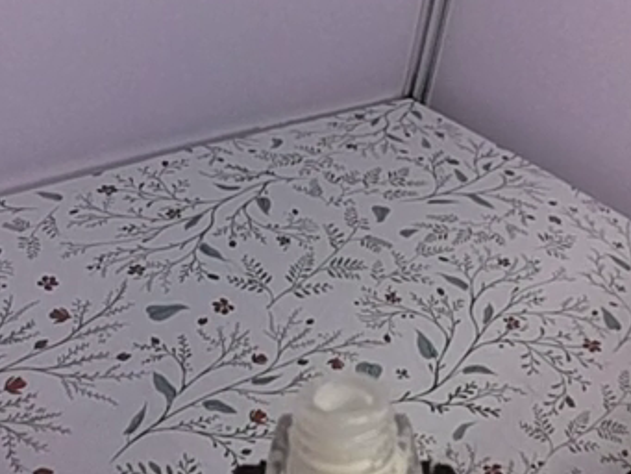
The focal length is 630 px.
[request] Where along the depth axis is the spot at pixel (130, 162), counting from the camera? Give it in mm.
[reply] 646mm.
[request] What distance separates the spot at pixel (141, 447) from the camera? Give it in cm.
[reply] 37.2cm.
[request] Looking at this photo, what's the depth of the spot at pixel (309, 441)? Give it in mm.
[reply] 80mm.
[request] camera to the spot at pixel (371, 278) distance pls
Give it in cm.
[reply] 54.8cm.
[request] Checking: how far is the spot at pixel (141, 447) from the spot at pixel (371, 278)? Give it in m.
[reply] 0.254m.
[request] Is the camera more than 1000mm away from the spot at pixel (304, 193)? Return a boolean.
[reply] False
